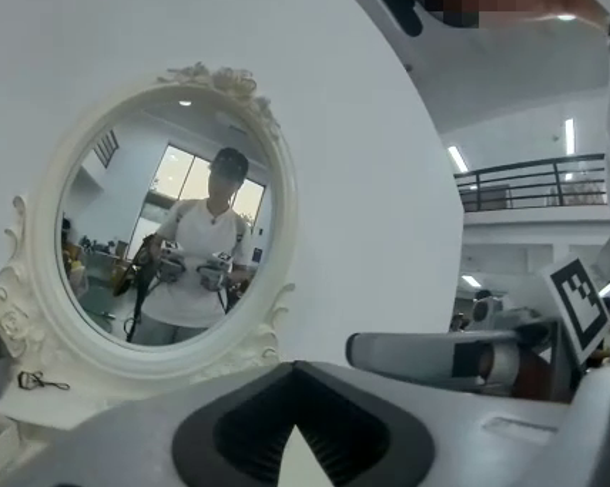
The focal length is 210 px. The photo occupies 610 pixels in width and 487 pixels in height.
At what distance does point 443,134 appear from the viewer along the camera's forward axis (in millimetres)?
3981

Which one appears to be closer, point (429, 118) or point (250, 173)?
point (250, 173)

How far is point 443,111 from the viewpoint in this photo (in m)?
3.675

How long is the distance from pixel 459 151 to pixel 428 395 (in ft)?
18.234

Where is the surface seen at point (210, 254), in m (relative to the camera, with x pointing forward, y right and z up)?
(0.458, -0.214, -0.023)

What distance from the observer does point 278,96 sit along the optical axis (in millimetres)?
513

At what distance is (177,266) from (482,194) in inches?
160.73

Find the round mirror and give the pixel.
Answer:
[174, 241]

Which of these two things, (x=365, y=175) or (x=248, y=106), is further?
(x=365, y=175)

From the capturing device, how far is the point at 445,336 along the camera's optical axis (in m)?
0.101

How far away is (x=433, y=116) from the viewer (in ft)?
12.572

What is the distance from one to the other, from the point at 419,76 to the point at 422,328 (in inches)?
186.37

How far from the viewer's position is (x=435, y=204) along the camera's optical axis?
1.105 metres

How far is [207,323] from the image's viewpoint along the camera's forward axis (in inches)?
17.15

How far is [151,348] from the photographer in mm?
355

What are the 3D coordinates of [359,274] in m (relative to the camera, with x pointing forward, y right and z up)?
(0.679, 0.177, -0.097)

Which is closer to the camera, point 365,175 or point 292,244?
point 292,244

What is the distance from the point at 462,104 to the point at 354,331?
5.037 meters
